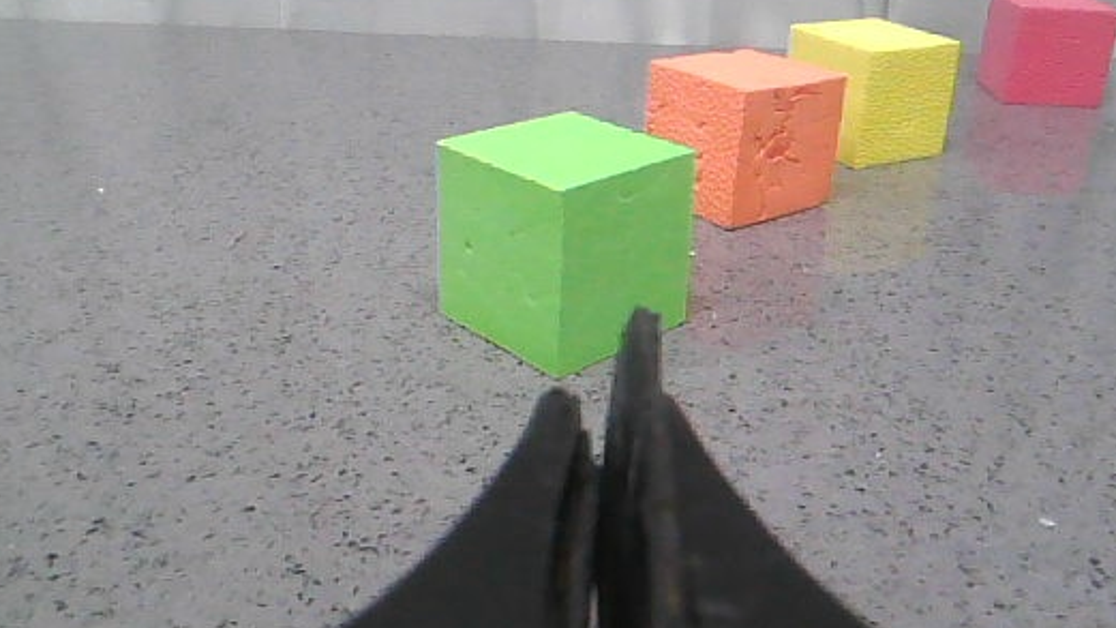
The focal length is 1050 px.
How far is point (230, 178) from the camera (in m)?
0.47
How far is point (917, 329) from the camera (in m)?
0.36
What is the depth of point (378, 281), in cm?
37.9
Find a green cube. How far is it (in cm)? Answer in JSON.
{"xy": [566, 211], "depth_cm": 30.1}
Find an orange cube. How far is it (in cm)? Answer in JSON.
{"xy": [757, 114], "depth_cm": 42.4}
